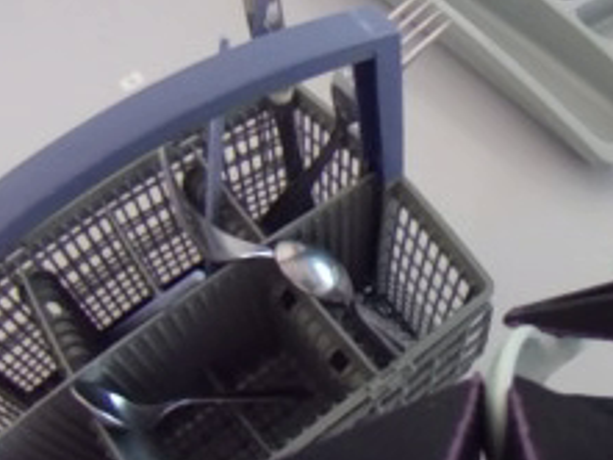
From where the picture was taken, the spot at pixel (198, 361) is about 11.1 inches away.
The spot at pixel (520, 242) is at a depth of 15.1 inches.
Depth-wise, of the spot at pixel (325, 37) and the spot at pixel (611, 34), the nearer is the spot at pixel (325, 37).
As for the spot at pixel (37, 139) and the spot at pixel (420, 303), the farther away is the spot at pixel (37, 139).
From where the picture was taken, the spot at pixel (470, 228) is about 15.4 inches away.
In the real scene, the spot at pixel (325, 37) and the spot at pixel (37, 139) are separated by 13.6 inches, point to point.
